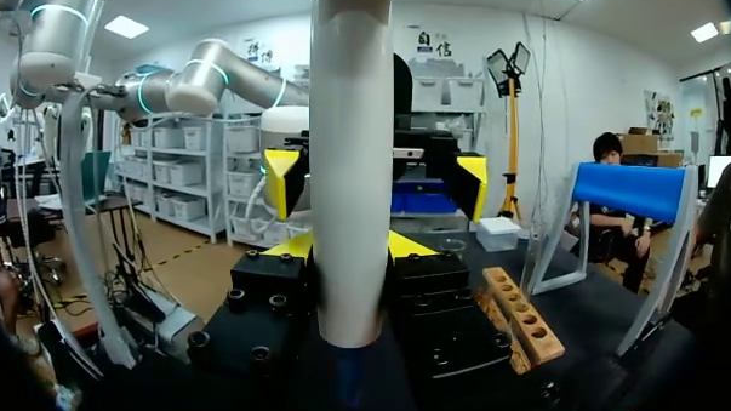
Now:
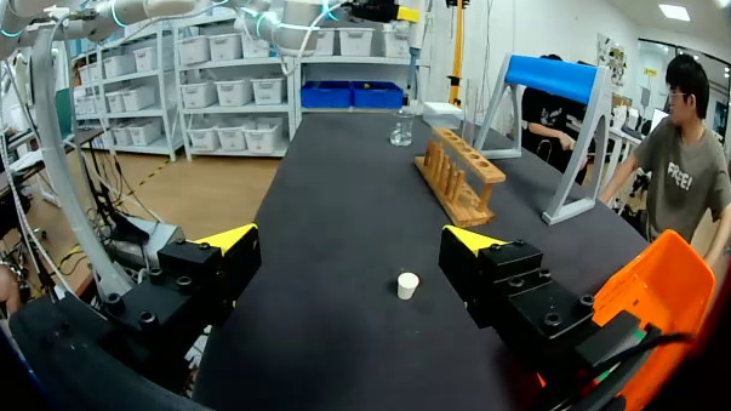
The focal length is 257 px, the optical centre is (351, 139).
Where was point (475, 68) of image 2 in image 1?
[531, 159]
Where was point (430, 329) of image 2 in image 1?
out of view
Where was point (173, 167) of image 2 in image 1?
[211, 250]
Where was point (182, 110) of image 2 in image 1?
[227, 196]
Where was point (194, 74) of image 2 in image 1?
[243, 162]
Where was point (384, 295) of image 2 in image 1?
out of view
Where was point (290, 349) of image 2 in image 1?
out of view
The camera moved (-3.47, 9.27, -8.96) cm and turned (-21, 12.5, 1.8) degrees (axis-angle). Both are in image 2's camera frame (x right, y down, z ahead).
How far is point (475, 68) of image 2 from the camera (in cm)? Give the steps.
Same point in image 1: (531, 159)
Lens distortion: too large to triangulate
Depth ≈ 257.1 cm
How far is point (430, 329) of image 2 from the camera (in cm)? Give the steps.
Same point in image 1: out of view, so can't triangulate
Depth ≈ 19.2 cm
